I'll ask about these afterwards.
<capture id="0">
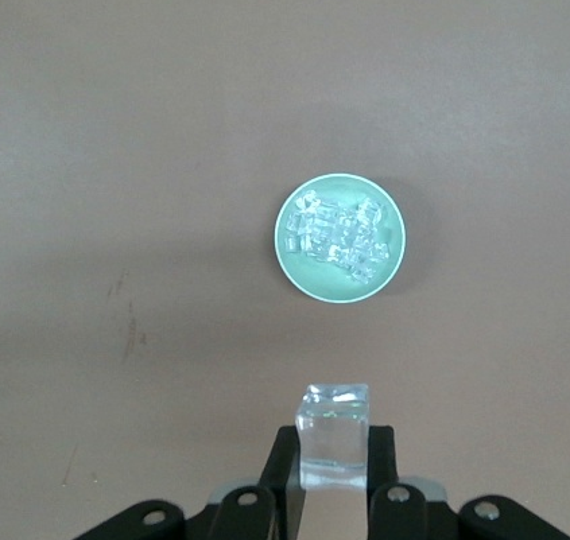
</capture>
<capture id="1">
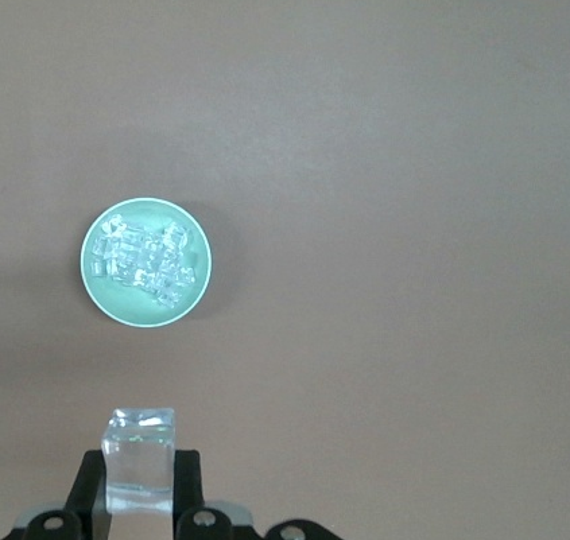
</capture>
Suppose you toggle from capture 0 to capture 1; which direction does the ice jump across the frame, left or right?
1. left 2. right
1. left

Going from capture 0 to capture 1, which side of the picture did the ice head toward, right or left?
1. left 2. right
1. left

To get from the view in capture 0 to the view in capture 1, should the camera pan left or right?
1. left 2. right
2. right

